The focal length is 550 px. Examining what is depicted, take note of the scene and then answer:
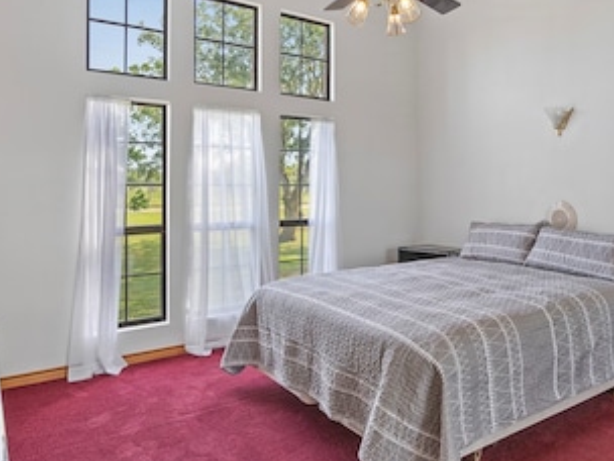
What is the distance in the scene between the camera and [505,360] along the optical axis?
2495mm

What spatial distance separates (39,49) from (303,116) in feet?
6.57

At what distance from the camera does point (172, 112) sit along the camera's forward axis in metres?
4.49

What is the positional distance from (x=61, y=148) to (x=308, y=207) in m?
2.00

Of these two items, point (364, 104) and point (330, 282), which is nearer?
point (330, 282)

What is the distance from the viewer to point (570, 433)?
2.84 m

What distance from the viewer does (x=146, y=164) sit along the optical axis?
14.9 ft

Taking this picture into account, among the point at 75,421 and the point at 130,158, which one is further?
the point at 130,158

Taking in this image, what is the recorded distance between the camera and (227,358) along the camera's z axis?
376cm

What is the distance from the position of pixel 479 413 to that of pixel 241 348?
1.74 m

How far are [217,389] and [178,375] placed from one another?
0.45 m

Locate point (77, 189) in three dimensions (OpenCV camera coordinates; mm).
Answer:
(-1534, -318, 4267)

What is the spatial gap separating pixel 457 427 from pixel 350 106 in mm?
3613

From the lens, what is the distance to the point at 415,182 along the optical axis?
227 inches

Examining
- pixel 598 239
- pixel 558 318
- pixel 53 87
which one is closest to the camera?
pixel 558 318

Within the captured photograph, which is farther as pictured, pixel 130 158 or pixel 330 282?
pixel 130 158

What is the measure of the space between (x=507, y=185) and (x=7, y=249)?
377 centimetres

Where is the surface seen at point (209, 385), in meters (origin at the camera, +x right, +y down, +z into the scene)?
(-0.59, 1.01, 4.00)

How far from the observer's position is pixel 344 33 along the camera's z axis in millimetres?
5190

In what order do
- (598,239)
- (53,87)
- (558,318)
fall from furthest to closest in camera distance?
(53,87) > (598,239) > (558,318)

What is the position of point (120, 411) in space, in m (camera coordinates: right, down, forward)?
(-1.04, 1.05, 3.69)

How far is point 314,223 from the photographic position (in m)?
5.13

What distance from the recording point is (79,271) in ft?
13.9
